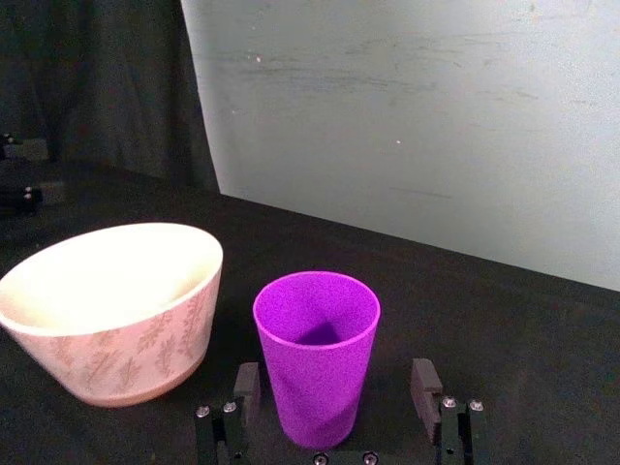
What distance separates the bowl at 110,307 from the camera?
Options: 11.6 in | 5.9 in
11.6 in
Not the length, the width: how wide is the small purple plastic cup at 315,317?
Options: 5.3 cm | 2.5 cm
5.3 cm
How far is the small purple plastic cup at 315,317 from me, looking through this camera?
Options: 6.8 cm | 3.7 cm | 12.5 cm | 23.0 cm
23.0 cm
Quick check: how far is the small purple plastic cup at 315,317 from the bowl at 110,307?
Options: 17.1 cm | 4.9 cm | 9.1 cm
17.1 cm
